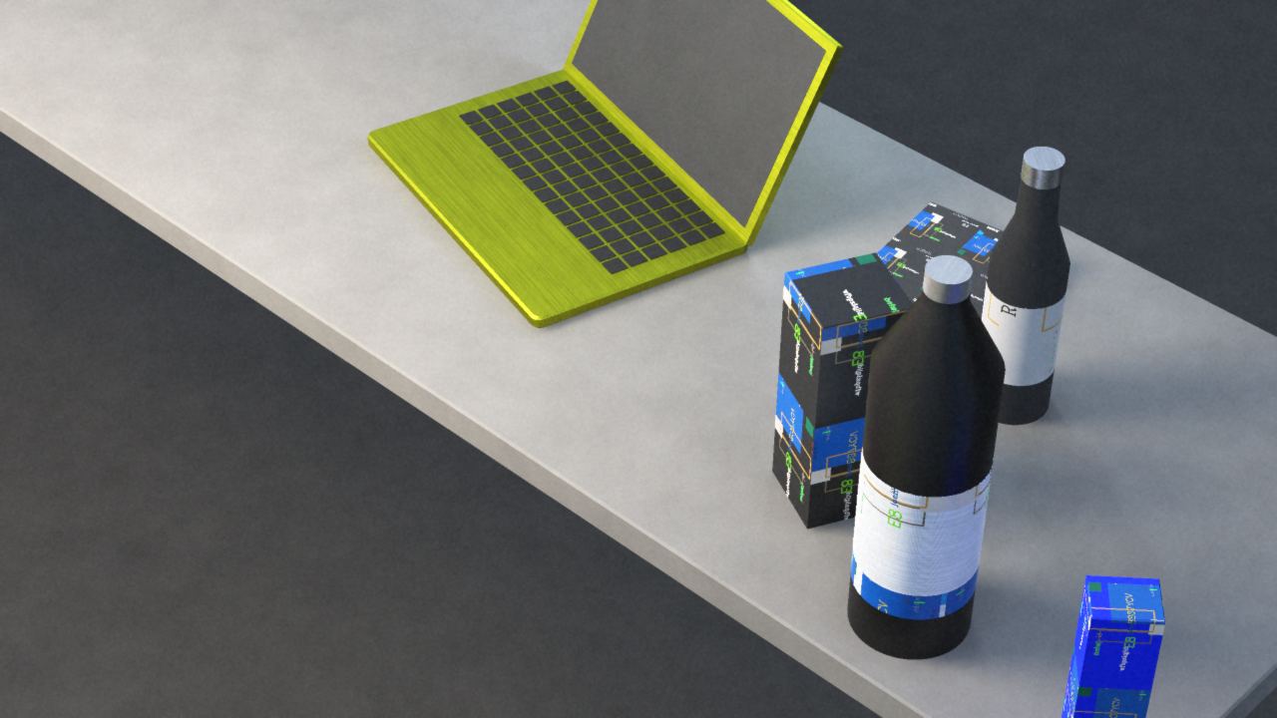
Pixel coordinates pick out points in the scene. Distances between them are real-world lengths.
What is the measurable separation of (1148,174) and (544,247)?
4.777ft

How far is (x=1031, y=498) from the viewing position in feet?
6.334

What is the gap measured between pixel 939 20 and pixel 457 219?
5.385 ft

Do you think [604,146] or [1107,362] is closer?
[1107,362]

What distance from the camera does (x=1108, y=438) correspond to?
198.4cm

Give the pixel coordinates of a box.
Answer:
(828, 380)

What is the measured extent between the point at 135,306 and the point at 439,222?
3.478ft

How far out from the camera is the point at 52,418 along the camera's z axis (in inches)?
117.32

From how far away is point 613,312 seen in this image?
209.3 centimetres

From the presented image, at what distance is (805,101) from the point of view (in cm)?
209.8

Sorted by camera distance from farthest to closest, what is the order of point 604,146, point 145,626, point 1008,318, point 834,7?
1. point 834,7
2. point 145,626
3. point 604,146
4. point 1008,318

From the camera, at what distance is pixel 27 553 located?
2809 mm

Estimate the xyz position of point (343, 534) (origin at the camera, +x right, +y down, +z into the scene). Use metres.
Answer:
(-0.324, 0.193, 2.839)

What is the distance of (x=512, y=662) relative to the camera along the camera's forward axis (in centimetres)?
269.4

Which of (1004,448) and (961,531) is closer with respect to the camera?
(961,531)

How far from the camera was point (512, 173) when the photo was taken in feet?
7.280

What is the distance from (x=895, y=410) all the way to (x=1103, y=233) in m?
1.676

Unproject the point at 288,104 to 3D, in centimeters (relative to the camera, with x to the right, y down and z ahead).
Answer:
(-31.4, -22.9, 231.6)
